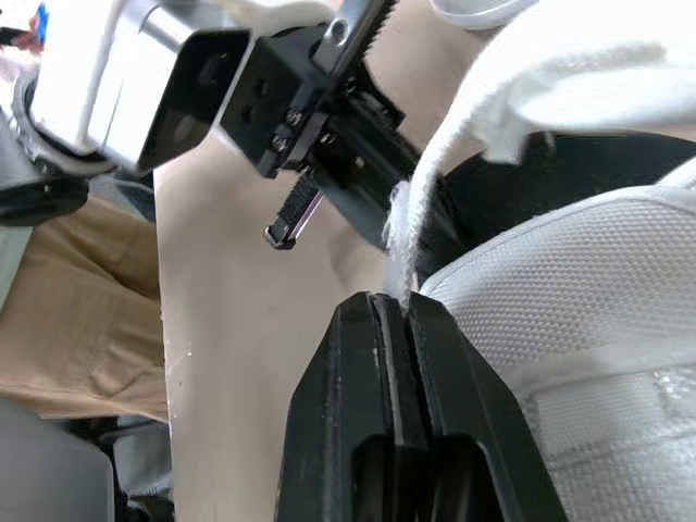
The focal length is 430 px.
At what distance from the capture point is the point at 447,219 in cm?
12.9

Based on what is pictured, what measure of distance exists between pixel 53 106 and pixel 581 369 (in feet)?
0.458

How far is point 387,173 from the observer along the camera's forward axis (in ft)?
0.459

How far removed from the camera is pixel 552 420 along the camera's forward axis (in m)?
0.082

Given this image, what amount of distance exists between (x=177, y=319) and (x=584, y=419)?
259mm

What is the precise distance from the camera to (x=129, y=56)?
10.2 centimetres

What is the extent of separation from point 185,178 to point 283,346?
0.636 ft

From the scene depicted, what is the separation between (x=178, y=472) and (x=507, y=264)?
21.8cm

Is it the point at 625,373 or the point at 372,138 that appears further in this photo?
the point at 372,138

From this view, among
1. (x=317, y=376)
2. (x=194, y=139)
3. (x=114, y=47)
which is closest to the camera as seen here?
(x=317, y=376)

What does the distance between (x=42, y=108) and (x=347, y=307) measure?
99mm

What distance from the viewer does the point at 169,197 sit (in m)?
0.351

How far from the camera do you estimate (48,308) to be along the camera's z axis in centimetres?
57.1

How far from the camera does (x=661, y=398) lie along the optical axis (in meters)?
0.075

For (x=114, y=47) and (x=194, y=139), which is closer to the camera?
(x=114, y=47)

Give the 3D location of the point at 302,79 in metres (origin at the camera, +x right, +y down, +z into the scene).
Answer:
(-0.015, -0.058, 0.135)

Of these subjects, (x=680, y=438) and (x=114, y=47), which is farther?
(x=114, y=47)

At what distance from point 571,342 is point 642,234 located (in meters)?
0.028

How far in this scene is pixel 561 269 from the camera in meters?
0.095

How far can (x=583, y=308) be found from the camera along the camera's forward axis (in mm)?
89

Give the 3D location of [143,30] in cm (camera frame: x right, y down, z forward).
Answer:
(-4.8, -5.4, 10.0)

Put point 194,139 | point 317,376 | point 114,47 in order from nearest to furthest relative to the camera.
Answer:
point 317,376
point 114,47
point 194,139

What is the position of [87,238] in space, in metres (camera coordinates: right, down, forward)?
(-0.413, -0.037, 0.672)
